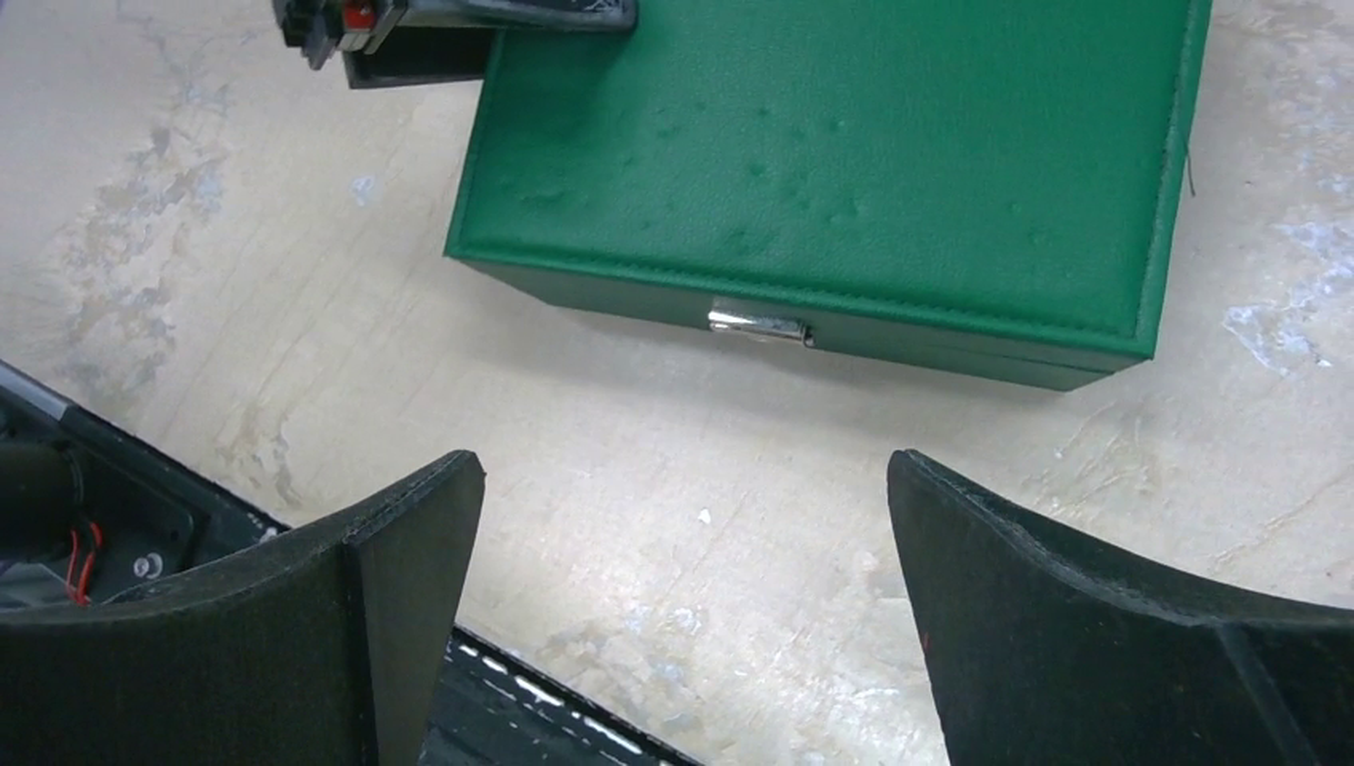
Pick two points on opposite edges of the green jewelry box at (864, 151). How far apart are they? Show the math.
Actual span ≈ 22.6 cm
Endpoints: (484, 89), (1177, 202)
Span in pixels = √((1177 - 484)² + (202 - 89)²) = 702 px
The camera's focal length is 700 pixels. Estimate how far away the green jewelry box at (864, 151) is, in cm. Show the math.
Distance from the camera = focal length × actual span / span in pixels = 700 × 22.6 / 702 = 22.5 cm
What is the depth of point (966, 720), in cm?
10.7
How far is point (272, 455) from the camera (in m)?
0.37
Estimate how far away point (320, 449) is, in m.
0.36
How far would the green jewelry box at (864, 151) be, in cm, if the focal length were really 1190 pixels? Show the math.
Distance from the camera = focal length × actual span / span in pixels = 1190 × 22.6 / 702 = 38.3 cm
